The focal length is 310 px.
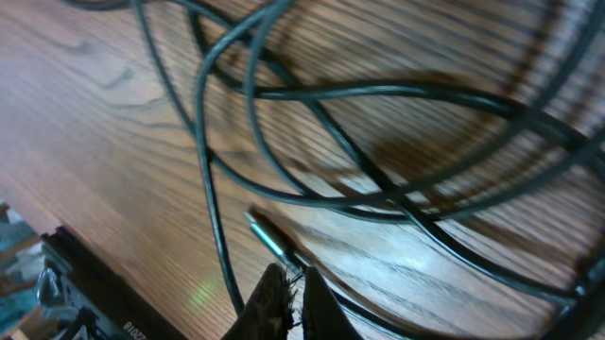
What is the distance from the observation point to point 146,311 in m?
0.264

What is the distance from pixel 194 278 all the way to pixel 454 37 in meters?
0.207

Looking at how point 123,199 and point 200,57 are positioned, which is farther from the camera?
point 123,199

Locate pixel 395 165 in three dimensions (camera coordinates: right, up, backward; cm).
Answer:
(3.5, 0.1, -11.2)

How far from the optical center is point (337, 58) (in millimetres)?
108

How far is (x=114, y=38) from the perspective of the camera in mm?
163

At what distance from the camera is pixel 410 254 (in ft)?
0.401

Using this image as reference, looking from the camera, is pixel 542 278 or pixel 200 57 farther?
pixel 200 57

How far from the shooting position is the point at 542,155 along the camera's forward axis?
8.9cm

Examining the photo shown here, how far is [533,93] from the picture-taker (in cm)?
8.5

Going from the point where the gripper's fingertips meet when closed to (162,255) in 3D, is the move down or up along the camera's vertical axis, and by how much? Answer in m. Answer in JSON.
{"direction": "down", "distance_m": 0.029}

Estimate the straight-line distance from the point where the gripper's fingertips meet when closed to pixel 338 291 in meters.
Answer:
0.063

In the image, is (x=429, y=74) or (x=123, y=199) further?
(x=123, y=199)

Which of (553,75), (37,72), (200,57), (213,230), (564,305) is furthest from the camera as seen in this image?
(37,72)

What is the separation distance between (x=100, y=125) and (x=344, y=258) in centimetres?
17.8

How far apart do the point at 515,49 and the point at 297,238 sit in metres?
0.112

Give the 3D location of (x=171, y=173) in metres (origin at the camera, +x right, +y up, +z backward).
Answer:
(-0.076, -0.003, -0.181)

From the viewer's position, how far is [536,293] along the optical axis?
10.3 cm

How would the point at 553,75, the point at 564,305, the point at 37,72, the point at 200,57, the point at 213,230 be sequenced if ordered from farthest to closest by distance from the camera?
1. the point at 37,72
2. the point at 213,230
3. the point at 200,57
4. the point at 564,305
5. the point at 553,75

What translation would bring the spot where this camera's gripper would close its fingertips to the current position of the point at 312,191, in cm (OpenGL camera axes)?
(0.6, 2.5, -4.0)

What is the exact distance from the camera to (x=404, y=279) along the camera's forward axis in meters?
0.128

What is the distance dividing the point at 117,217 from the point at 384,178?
8.50 inches

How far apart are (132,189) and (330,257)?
0.487 feet

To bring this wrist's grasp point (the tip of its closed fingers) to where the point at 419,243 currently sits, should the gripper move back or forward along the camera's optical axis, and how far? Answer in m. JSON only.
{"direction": "forward", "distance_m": 0.024}

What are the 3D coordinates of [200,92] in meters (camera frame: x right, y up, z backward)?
(-0.047, 0.036, -0.145)

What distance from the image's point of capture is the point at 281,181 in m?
0.142

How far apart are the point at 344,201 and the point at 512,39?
0.076 meters
